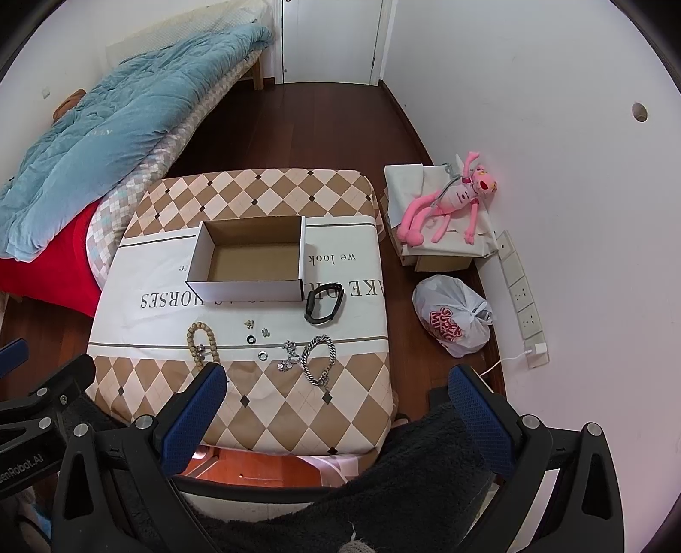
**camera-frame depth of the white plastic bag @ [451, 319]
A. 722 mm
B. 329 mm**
A

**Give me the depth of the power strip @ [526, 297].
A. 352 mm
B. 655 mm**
B

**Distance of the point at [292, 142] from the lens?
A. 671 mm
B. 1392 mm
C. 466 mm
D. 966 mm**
B

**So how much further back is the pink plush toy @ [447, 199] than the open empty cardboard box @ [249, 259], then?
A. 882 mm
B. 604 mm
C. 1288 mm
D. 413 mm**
D

